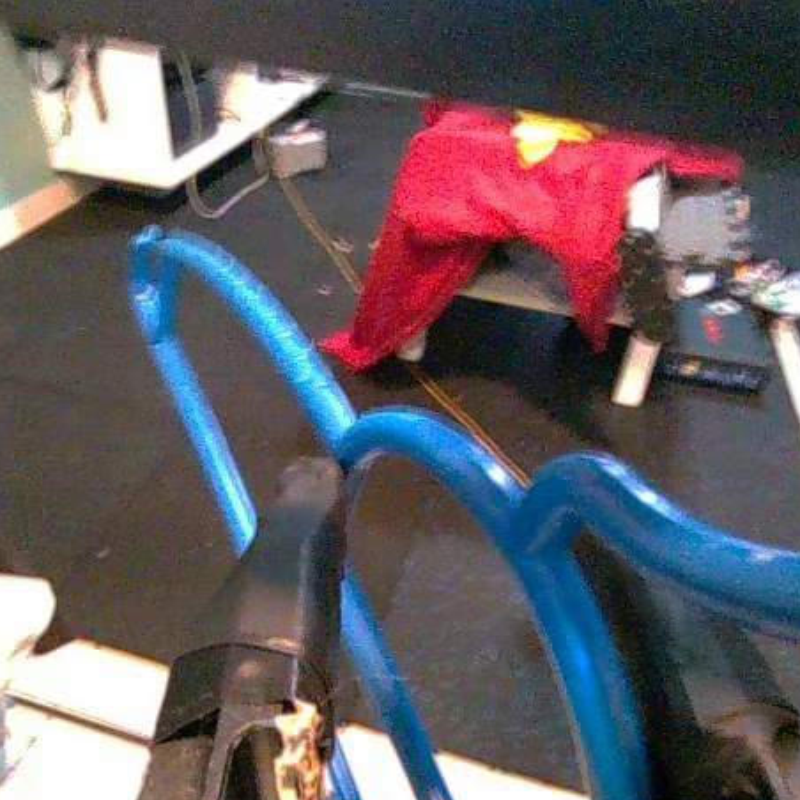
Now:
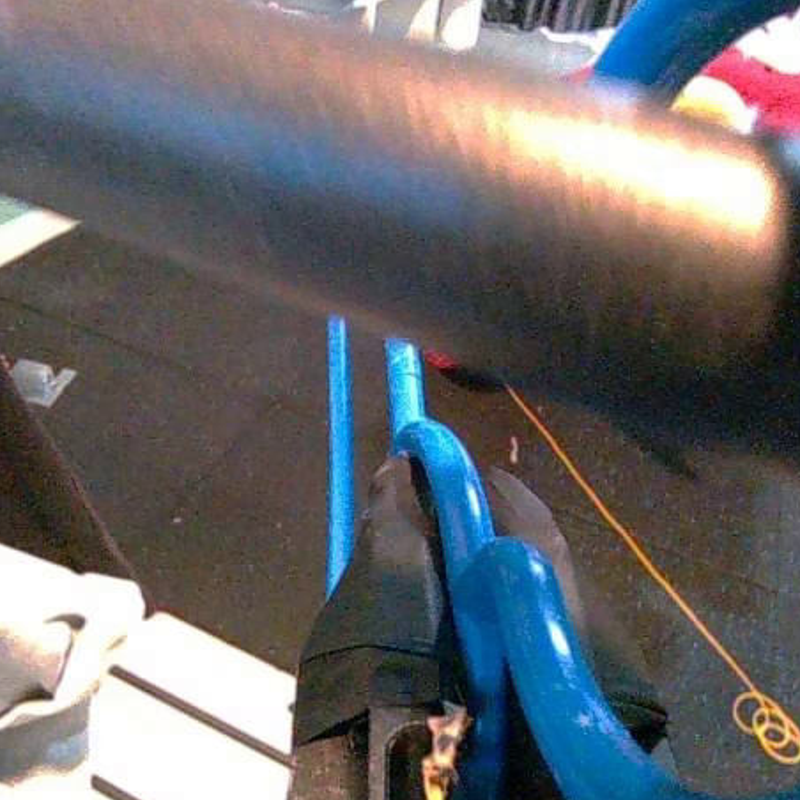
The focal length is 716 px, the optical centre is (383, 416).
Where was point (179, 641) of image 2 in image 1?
[118, 672]
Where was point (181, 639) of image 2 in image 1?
[120, 670]
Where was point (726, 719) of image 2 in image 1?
hidden
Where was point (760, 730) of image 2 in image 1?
hidden
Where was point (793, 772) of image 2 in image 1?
hidden
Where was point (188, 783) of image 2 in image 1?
out of view
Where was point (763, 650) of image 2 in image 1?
hidden
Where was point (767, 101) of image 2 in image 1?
hidden
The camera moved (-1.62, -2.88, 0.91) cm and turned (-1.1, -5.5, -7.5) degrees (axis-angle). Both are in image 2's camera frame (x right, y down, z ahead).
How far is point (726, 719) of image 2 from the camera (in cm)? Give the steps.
In image 1: hidden, so can't triangulate
Estimated depth ~ 92.2 cm
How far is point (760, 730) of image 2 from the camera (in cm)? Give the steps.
In image 1: hidden, so can't triangulate
Estimated depth ~ 91.6 cm
